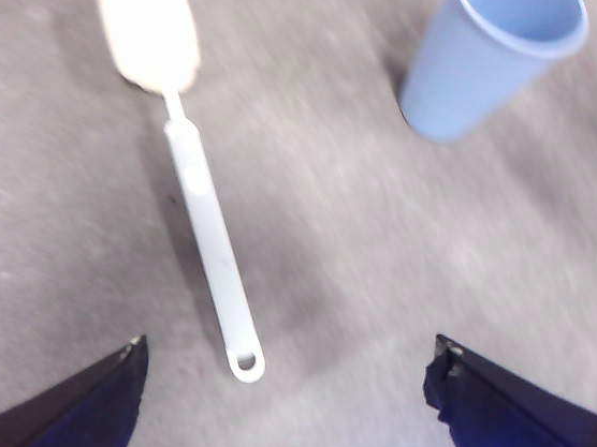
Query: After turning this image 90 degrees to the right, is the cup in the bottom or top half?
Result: Bottom
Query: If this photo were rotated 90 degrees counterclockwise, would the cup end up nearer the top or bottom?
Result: Top
